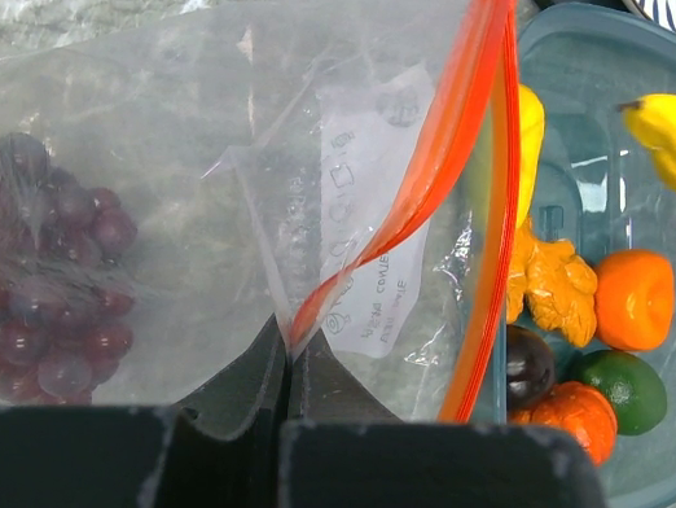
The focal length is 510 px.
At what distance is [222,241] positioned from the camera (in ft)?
1.01

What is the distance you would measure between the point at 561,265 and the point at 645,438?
227 millimetres

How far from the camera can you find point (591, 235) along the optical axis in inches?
18.51

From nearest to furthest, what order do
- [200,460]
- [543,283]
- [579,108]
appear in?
[200,460]
[543,283]
[579,108]

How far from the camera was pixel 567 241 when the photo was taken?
1.351ft

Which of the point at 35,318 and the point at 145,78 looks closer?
the point at 35,318

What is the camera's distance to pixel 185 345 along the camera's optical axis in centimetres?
29.3

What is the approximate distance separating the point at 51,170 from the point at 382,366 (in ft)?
0.81

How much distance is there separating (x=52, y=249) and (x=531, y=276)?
330 mm

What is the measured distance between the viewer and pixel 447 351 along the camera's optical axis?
1.289ft

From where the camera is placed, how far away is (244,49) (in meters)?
0.32

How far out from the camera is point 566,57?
0.42 m

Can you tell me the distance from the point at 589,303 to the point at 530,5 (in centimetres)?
25.7

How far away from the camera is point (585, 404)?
1.197ft

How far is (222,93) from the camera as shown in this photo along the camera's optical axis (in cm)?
31.3

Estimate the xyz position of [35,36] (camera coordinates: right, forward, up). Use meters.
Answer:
(-0.168, 0.275, 0.121)

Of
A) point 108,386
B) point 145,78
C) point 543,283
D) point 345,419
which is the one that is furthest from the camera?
point 543,283

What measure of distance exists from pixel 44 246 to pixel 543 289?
341 millimetres

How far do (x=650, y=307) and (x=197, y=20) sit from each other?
1.315 feet

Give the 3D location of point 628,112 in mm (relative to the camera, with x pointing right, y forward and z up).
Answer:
(177, 315, 86)

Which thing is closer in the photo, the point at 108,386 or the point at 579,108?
the point at 108,386

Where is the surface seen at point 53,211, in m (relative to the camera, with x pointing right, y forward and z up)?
(-0.148, 0.256, 0.022)

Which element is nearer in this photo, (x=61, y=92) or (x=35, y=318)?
(x=35, y=318)
